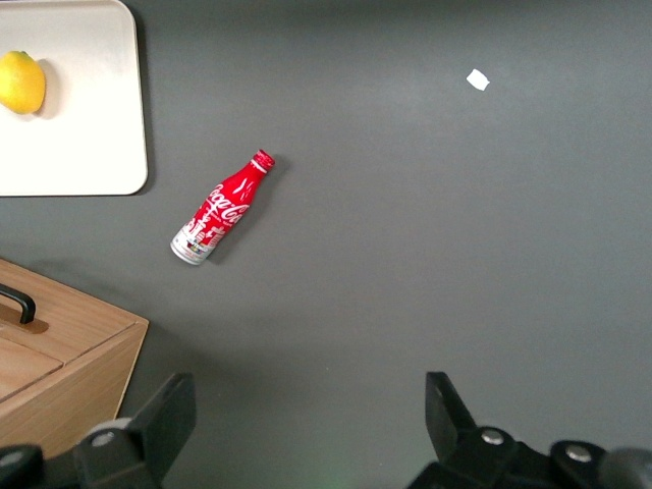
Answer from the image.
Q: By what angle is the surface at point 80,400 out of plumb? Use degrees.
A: 1
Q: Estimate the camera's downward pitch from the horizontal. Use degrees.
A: 81
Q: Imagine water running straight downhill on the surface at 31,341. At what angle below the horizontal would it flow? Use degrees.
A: 89
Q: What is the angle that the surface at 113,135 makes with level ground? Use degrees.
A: 1
